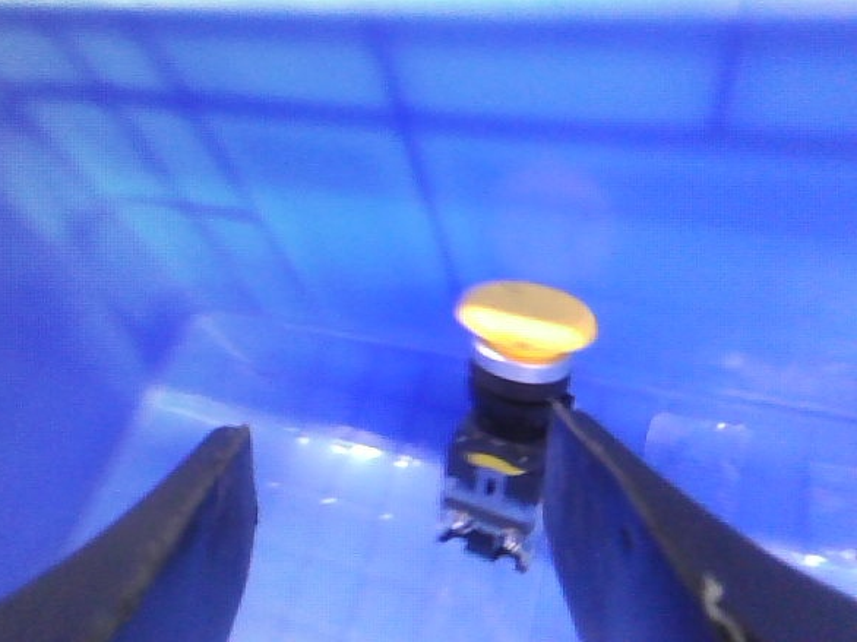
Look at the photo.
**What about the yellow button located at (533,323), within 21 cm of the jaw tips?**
yes

